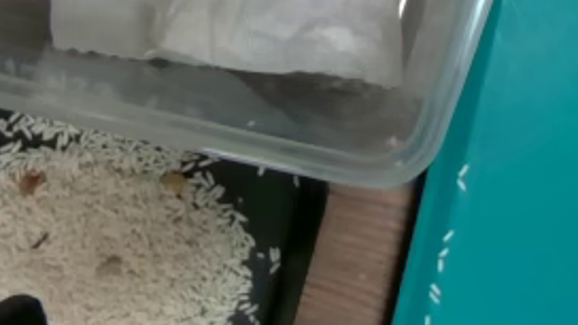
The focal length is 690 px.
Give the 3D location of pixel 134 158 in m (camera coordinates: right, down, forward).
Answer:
(-0.063, -0.003, 0.303)

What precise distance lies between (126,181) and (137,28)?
0.071 meters

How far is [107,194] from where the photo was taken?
0.307 m

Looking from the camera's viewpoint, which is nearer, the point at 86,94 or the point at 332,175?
the point at 332,175

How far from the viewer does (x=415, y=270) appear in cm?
30.5

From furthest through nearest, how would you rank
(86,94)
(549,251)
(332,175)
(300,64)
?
(549,251)
(300,64)
(86,94)
(332,175)

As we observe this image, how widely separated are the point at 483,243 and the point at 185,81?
14.6 cm

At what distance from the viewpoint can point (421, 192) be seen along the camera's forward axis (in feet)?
0.963

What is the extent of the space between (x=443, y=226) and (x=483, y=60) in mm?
75

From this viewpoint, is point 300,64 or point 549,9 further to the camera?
point 549,9

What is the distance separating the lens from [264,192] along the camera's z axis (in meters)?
0.305

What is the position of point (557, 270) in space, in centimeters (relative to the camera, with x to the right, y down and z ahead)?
(12.1, 4.9, 30.3)

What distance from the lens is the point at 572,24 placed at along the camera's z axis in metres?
0.277

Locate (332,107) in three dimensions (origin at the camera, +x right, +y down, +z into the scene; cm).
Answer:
(1.6, -2.0, 25.0)

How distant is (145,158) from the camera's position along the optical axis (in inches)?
11.93

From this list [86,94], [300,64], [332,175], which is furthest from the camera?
[300,64]

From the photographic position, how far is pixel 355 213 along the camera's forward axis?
0.307 metres

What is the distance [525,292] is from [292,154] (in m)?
0.162

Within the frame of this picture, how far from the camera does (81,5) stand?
0.883 feet

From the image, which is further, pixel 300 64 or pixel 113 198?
pixel 113 198

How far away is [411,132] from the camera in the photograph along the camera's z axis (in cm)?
19.6

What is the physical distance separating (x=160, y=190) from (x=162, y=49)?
82mm

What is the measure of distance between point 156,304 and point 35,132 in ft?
0.293
